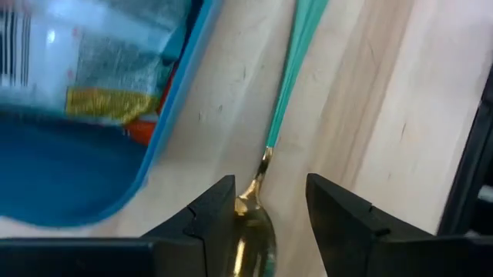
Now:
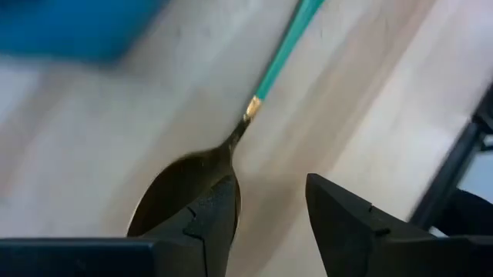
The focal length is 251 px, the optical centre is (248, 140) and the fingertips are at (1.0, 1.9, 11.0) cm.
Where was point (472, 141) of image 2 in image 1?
[489, 123]
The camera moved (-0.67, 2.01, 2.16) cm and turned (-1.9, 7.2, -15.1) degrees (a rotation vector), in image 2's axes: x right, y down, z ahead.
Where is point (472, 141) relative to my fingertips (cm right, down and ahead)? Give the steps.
Same point in image 1: (489, 123)
Lens distortion: small
With the camera's turn undone = (489, 123) rotated by (1.9, -7.2, 15.1) degrees = (432, 170)
Disparity in x = 432 − 472 = -40 px
Pixels from centre = 432 − 248 = 184 px
Depth = (focal length × move right − pixels from centre × move ahead) / disparity = (251 × (-0.67) − 184 × 2.16) / (-40) = (-168.17 − 397.44) / (-40) = -565.61 / (-40) = 14.1 cm
Right of the camera ≈ 12.8 cm
Down from the camera ≈ 0.0 cm
Offset = (right, down, depth) − fingertips = (12.8, 0.0, 14.1) − (1.0, 1.9, 11.0) = (11.8, -1.9, 3.1) cm
Would closing now pinch that exact spot? no
